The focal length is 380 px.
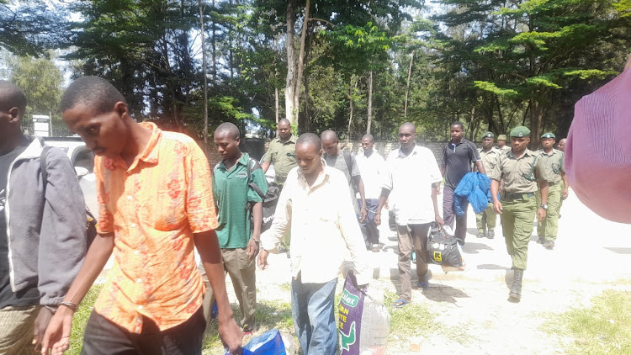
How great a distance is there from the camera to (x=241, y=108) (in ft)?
68.0

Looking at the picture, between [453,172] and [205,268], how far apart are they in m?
5.50

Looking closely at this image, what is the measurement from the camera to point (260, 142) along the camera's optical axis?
23.5 m

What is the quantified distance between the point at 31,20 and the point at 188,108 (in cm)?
774

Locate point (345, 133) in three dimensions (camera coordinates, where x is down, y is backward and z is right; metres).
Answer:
(-3.90, -33.28, 2.64)

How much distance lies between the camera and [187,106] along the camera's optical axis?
21.8 m

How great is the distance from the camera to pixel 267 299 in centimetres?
452

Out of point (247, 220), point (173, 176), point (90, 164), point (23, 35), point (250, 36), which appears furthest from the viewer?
point (250, 36)

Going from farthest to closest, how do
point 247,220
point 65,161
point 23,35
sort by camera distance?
point 23,35, point 247,220, point 65,161

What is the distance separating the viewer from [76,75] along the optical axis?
1062 inches

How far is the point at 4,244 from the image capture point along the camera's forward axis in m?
1.95

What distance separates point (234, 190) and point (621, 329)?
4.08m

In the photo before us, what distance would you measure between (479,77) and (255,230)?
93.0ft

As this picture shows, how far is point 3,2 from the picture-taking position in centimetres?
1560

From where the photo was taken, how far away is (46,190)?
1927mm

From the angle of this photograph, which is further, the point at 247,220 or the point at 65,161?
the point at 247,220

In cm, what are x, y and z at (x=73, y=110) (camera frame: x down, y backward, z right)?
(-27, -152, -98)

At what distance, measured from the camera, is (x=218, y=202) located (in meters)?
3.66

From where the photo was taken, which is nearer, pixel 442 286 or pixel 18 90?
pixel 18 90

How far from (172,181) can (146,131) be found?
0.88ft

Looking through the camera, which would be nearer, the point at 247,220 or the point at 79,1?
the point at 247,220

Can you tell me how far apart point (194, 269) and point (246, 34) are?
20350 millimetres

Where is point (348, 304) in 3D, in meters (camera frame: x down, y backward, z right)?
(1.01, -2.98, 0.26)
